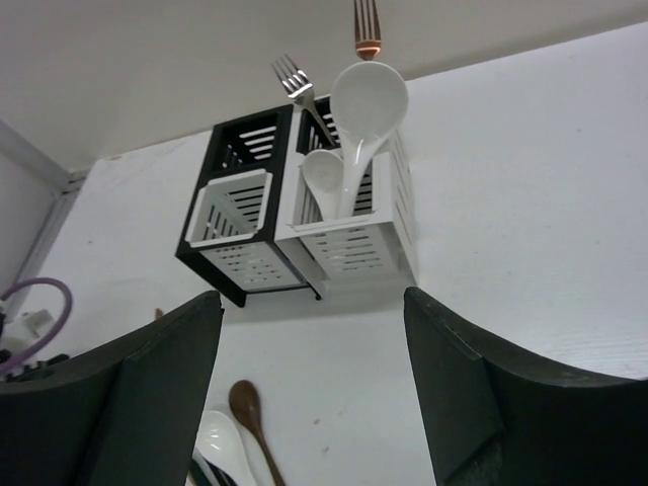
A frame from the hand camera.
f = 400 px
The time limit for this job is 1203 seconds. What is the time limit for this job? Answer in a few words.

1203 seconds

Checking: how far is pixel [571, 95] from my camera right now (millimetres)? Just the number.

491

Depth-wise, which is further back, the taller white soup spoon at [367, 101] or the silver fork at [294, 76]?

silver fork

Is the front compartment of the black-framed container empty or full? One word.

Empty

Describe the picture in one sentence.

Two dark gripper fingers point toward a white table with slotted utensil holders, one of them holding forks and white spoons, and more utensils lying nearby.

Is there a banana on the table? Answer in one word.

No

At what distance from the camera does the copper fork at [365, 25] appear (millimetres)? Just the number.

399

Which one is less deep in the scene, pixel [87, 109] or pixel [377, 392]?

pixel [377, 392]

